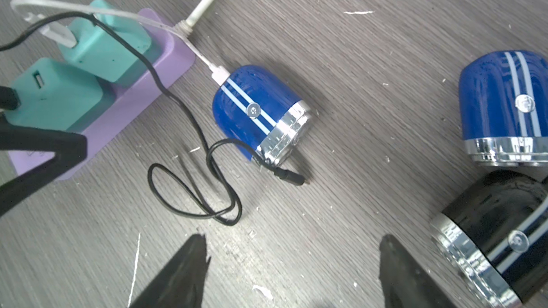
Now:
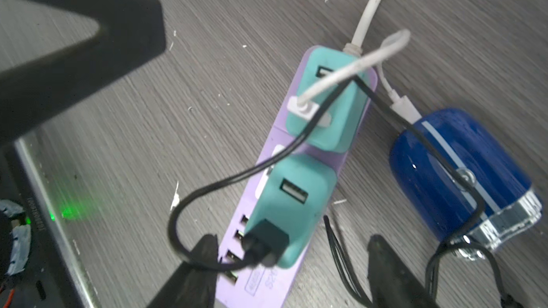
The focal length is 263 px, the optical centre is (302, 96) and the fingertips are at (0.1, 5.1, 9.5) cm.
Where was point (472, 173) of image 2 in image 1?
[258, 105]
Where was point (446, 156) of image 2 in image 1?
[241, 98]
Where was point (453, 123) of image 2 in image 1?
[244, 74]
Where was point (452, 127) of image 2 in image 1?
[243, 77]
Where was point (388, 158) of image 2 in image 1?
[212, 112]
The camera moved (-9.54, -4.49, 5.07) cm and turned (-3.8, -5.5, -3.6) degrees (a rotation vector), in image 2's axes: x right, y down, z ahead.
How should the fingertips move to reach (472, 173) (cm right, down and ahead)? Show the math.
Same point in image 1: (258, 105)
Lens distortion: small
Corrected for the turn = (258, 105) rotated by (3.8, 5.5, 3.6) degrees = (284, 86)
Disparity in x = 284 - 472 = -188 px
Pixels from centre = 284 - 302 = -18 px
Depth = (focal length * move right - pixels from centre * move ahead) / disparity = (263 * (-9.54) - (-18) * 5.07) / (-188) = (-2509.02 - (-91.26)) / (-188) = -2417.76 / (-188) = 12.9 cm
Right of the camera: about 8.4 cm
Down from the camera: about 3.5 cm
From the fingertips = (right, down, depth) - fingertips = (8.4, 3.5, 12.9) - (0.1, 5.1, 9.5) = (8.3, -1.6, 3.4) cm
If I closed now, would that point be between the fingertips? no
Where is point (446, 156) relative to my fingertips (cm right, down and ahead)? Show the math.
Same point in image 1: (241, 98)
Lens distortion: small
Corrected for the turn = (241, 98) rotated by (3.8, 5.5, 3.6) degrees = (268, 78)
Disparity in x = 268 - 446 = -178 px
Pixels from centre = 268 - 302 = -34 px
Depth = (focal length * move right - pixels from centre * move ahead) / disparity = (263 * (-9.54) - (-34) * 5.07) / (-178) = (-2509.02 - (-172.38)) / (-178) = -2336.64 / (-178) = 13.1 cm
Right of the camera: about 7.2 cm
Down from the camera: about 2.8 cm
From the fingertips = (right, down, depth) - fingertips = (7.2, 2.8, 13.1) - (0.1, 5.1, 9.5) = (7.1, -2.3, 3.6) cm
If I closed now, would that point be between the fingertips? no
